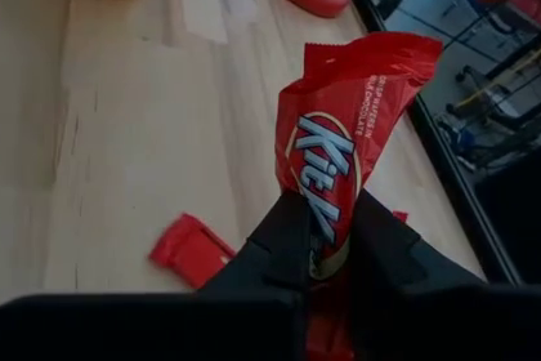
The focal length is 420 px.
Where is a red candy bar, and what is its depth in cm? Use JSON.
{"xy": [341, 105], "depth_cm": 9.3}
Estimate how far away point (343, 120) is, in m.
0.092
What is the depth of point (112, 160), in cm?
24.7
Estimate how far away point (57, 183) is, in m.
0.220
